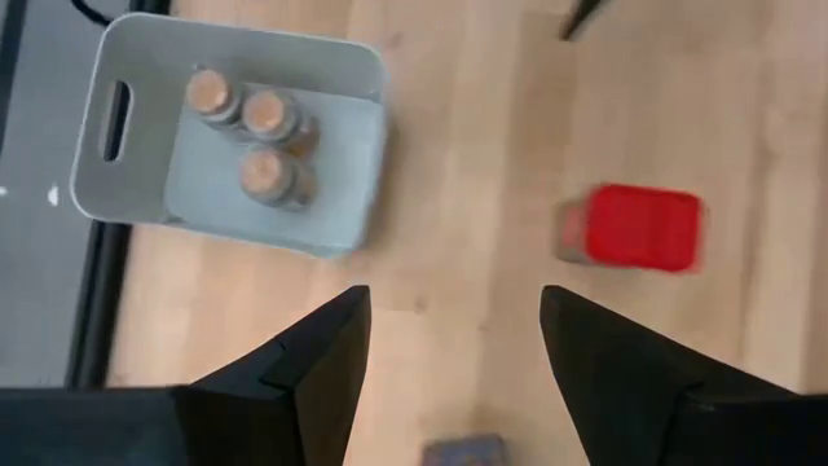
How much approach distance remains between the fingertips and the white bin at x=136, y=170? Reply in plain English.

Measured along the approach axis, the fingertips are short of the white bin at x=136, y=170 by 8.3 inches.

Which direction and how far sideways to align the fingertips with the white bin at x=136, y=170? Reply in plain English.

The arm's lateral step to align the jaws with the white bin at x=136, y=170 is 8.7 inches left.

